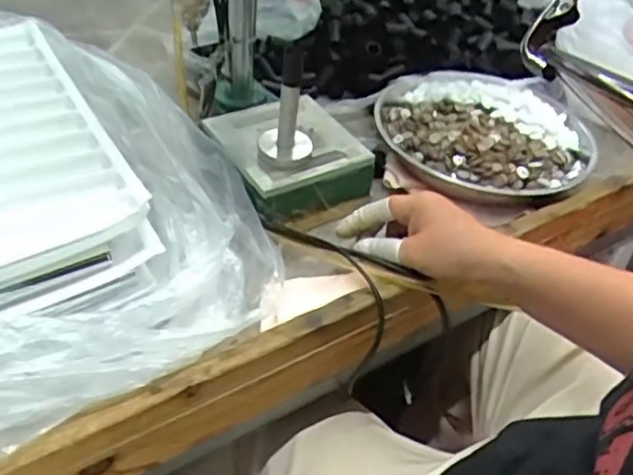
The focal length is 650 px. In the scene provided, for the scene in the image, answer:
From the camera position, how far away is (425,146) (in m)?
0.641

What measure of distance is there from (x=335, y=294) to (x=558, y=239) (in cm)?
25.5

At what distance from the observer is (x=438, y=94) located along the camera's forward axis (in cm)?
73.4

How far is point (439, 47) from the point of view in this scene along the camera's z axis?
0.757m

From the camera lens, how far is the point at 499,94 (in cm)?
73.2

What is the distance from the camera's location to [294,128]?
0.580 meters

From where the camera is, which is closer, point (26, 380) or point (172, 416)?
point (26, 380)

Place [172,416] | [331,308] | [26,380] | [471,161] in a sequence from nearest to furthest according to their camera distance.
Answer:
[26,380]
[172,416]
[331,308]
[471,161]

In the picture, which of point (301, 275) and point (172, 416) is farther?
point (301, 275)

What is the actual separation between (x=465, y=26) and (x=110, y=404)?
596 millimetres

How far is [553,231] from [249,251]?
296 mm

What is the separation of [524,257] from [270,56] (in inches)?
15.12

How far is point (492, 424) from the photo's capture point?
1.994 feet

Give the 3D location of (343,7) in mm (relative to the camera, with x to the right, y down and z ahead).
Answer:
(32, -270, 765)

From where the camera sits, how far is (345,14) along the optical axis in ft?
2.479

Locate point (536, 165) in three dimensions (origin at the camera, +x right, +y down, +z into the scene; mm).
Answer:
(217, -71, 644)

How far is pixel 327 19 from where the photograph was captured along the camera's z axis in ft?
2.465

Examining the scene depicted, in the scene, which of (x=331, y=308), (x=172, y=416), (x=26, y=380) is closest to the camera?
(x=26, y=380)

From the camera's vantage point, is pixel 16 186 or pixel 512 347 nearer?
pixel 16 186

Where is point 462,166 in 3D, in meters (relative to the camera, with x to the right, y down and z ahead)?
(0.140, -0.068, 0.623)

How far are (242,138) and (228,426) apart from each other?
249mm

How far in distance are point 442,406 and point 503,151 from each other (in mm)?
308

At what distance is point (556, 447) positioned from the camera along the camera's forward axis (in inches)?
13.98
